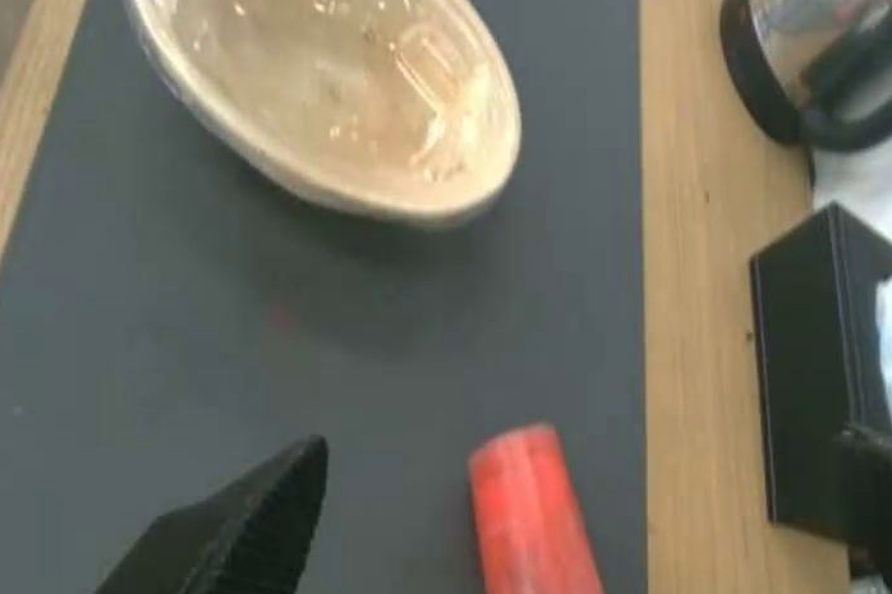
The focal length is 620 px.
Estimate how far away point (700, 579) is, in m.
0.49
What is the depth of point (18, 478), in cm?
27.7
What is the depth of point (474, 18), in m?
0.40
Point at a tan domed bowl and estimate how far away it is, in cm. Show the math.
Location: (318, 42)
Endpoints: (162, 75), (509, 75)
Size in the image = 509 - 162 = 347 px
Real size ≈ 19.7 cm
Distance = focal length · real size / size in the image = 620 · 19.7 / 347 = 35.2 cm
